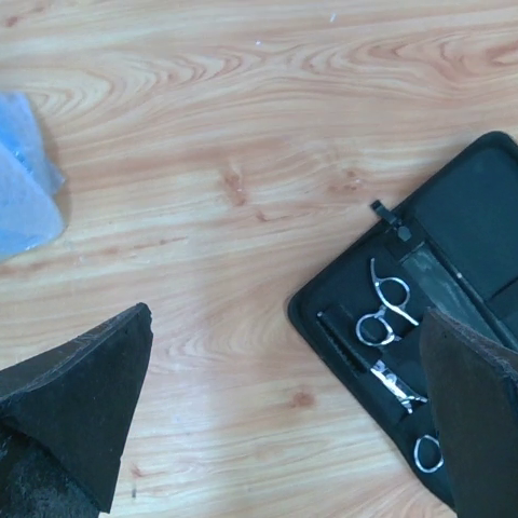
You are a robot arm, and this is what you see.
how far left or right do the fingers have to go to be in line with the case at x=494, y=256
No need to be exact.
right: 6 inches

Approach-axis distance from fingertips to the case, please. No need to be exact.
6 inches

